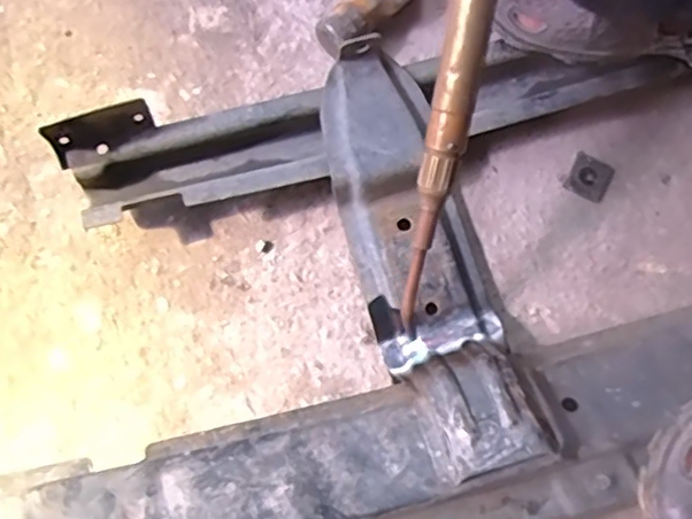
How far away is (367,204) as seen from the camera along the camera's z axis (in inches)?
21.07

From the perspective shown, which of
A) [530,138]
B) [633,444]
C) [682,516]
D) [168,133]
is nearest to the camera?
[682,516]

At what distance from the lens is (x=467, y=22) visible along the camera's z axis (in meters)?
0.398

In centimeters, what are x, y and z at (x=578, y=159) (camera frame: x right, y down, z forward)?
(19.6, -8.5, 56.9)

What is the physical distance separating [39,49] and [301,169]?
0.262 m

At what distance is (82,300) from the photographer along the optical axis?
1.788 ft

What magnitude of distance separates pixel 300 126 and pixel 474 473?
0.294 m

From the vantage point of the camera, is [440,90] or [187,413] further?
[187,413]

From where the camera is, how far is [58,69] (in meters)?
0.579

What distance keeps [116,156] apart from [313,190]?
156 mm

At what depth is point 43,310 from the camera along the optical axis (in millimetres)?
543

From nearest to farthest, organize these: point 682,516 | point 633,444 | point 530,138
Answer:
point 682,516, point 633,444, point 530,138

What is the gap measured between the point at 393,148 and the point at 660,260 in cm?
24.0

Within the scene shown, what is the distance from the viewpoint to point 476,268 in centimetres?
54.3

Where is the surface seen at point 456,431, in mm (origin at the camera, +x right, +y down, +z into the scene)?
(72, 112, 438)

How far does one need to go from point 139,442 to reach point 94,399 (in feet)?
0.164

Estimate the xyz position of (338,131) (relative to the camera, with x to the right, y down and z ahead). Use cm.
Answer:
(-0.6, -9.9, 52.2)

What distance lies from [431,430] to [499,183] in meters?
0.222

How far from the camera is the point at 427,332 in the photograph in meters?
0.520

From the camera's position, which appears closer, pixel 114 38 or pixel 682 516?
pixel 682 516

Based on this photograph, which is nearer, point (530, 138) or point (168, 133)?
point (168, 133)

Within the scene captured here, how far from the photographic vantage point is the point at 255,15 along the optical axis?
1.935 ft

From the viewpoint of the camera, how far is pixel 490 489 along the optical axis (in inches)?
17.43
